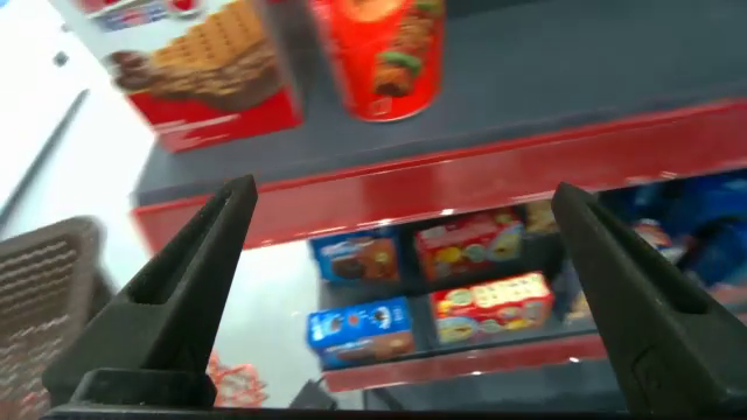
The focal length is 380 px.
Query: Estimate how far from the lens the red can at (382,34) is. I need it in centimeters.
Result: 20.3 cm
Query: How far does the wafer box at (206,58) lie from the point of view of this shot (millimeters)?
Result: 214 mm
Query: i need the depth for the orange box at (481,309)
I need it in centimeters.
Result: 49.6 cm
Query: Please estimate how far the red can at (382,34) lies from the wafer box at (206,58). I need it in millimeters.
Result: 100 mm
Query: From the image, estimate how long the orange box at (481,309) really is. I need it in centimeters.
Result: 15.5 cm
